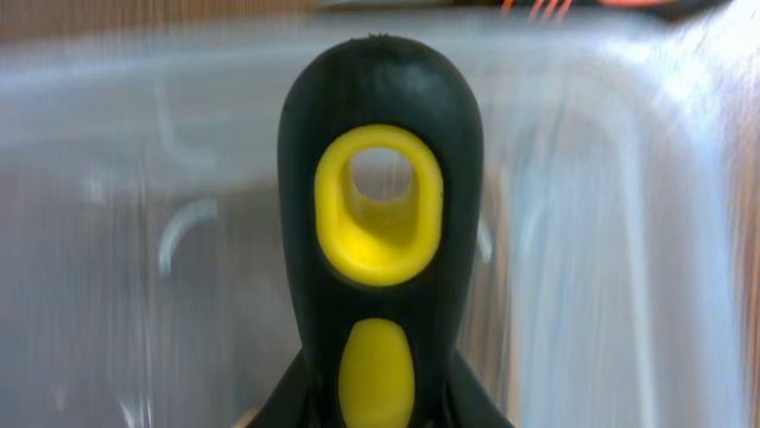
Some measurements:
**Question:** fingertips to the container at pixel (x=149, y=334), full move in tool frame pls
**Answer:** Left 10.8 cm, down 5.7 cm, forward 6.5 cm

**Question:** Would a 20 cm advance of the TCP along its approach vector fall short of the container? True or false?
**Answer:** False

